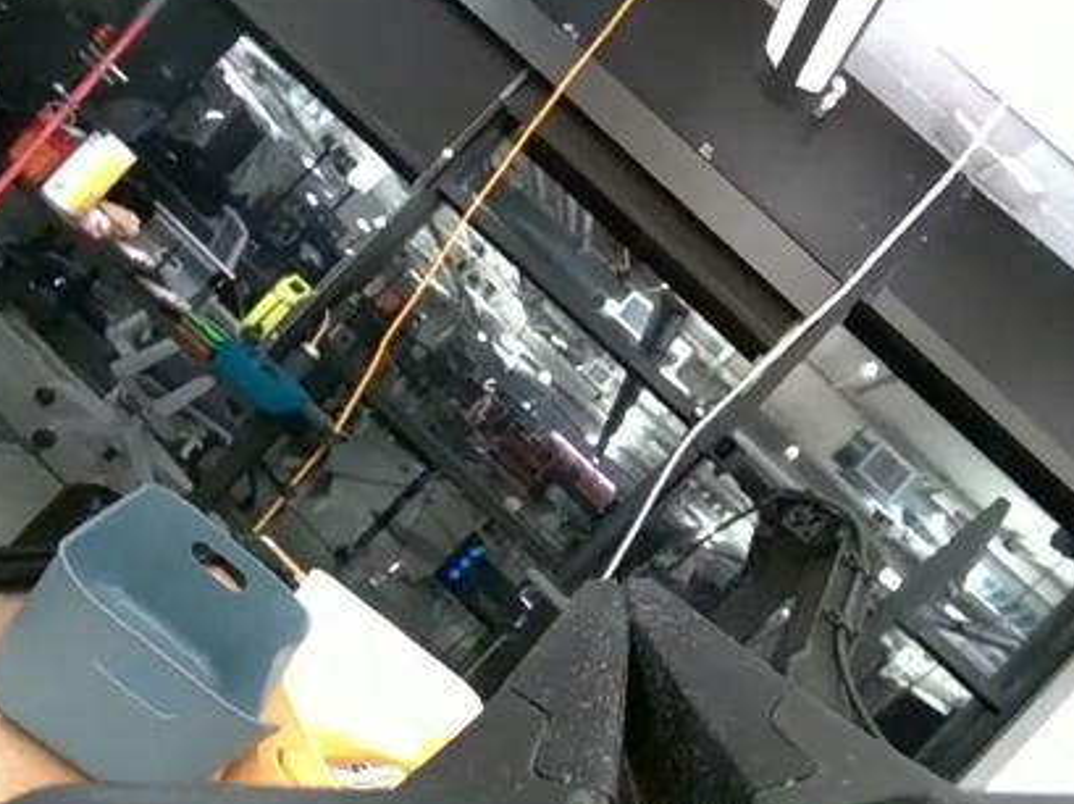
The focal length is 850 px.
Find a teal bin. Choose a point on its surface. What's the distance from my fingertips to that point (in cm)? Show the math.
Where the fingertips would meet: at (614, 612), depth ≈ 11.0 cm
Teal bin: at (140, 655), depth ≈ 40.8 cm
Forward = object depth − fingertip depth = 40.8 − 11.0 = 29.8 cm
Right of the fingertips ≈ -20.1 cm
Down from the fingertips ≈ 7.3 cm
Distance = √(forward² + right² + down²) = √(29.8² + (-20.1)² + 7.3²) = 36.7 cm
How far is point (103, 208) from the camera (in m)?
2.235
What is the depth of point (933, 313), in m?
3.444
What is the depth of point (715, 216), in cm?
346.3
